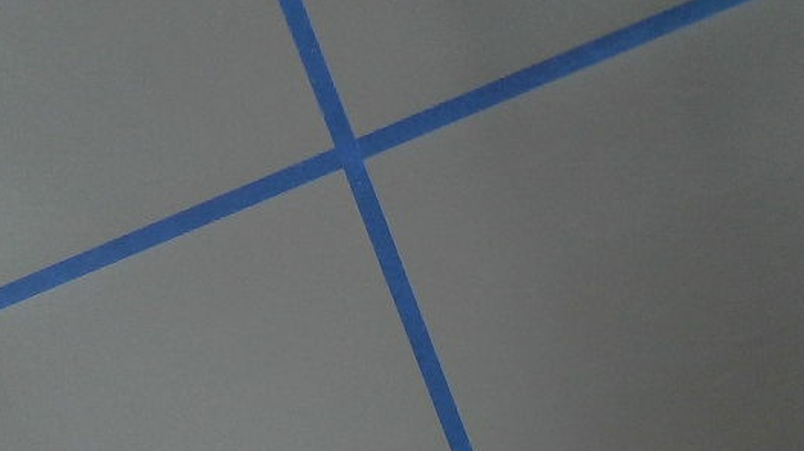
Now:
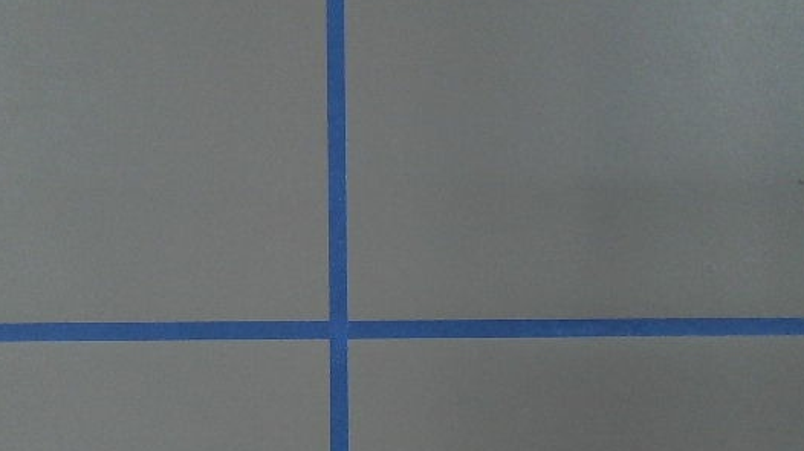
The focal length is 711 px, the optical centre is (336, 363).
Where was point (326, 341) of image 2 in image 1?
[340, 172]
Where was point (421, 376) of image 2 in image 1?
[458, 170]
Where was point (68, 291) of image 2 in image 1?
[46, 227]
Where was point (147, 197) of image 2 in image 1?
[84, 89]
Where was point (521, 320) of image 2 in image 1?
[550, 59]
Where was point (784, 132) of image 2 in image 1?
out of view
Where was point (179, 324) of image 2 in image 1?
[177, 216]
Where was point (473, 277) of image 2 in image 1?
[477, 31]
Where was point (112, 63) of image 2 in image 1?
out of view
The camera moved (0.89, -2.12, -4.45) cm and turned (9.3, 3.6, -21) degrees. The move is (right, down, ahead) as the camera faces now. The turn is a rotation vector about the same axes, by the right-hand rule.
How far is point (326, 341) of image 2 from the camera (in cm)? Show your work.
Same point in image 1: (340, 172)
Lens distortion: small
Without the rotation = (340, 172) rotated by (-9.3, -3.6, 21) degrees = (342, 295)
Shift in y = 295 - 341 = -46 px
Pixels from centre = 295 - 363 = -68 px
Depth = (focal length * move down - pixels from centre * move ahead) / shift = (711 * (-2.12) - (-68) * (-4.45)) / (-46) = (-1507.32 - 302.6) / (-46) = -1809.92 / (-46) = 39.3 cm
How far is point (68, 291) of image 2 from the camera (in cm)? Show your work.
Same point in image 1: (46, 227)
Lens distortion: small
Without the rotation = (46, 227) rotated by (-9.3, -3.6, 21) degrees = (51, 238)
Shift in y = 238 - 291 = -53 px
Pixels from centre = 238 - 363 = -125 px
Depth = (focal length * move down - pixels from centre * move ahead) / shift = (711 * (-2.12) - (-125) * (-4.45)) / (-53) = (-1507.32 - 556.25) / (-53) = -2063.57 / (-53) = 38.9 cm
